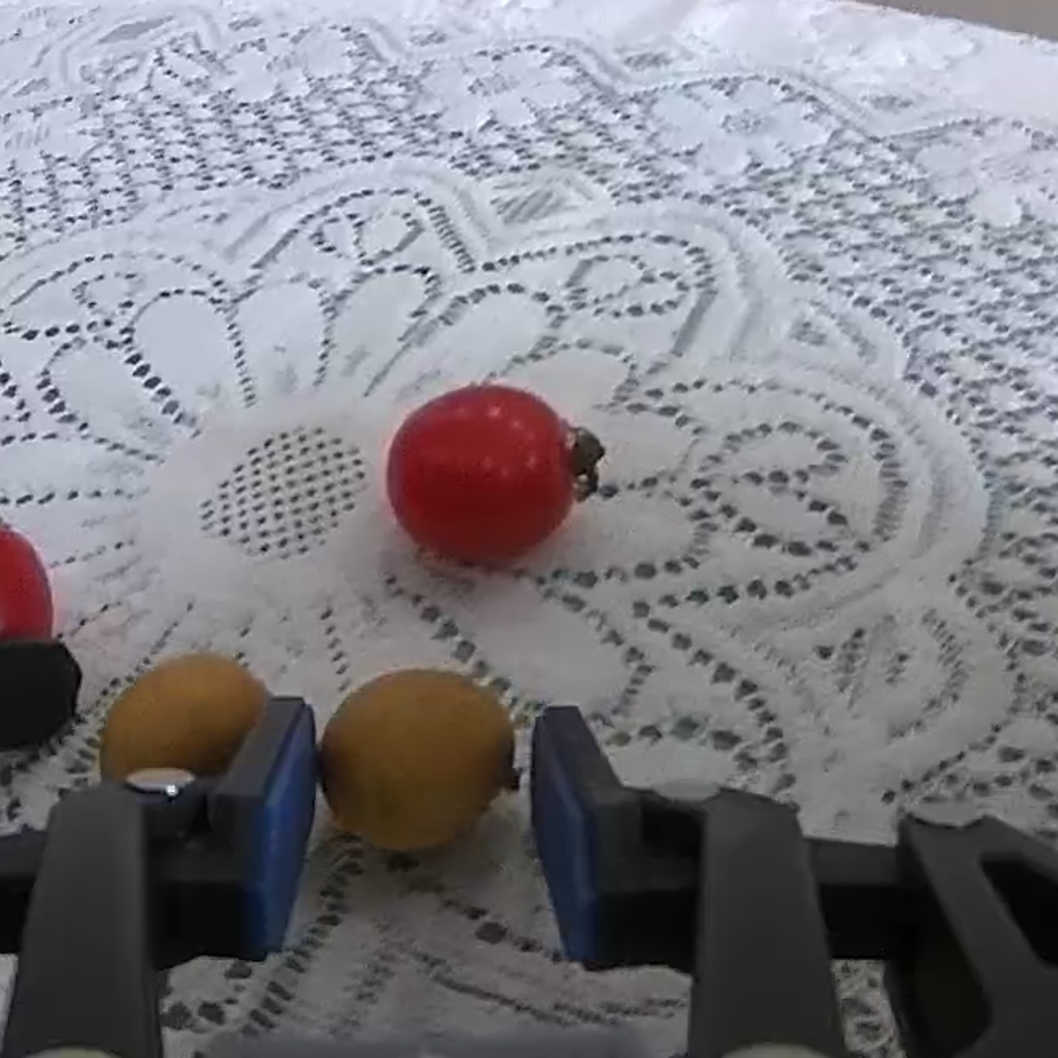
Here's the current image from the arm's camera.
Is the glossy red fruit at <492, 465> narrow enough to fit between the fingers when they open to 20mm?

nope

If the glossy red fruit at <492, 465> were slid to the brown kiwi-ish fruit at <412, 747>, which way would it move in the image, down or up?

down

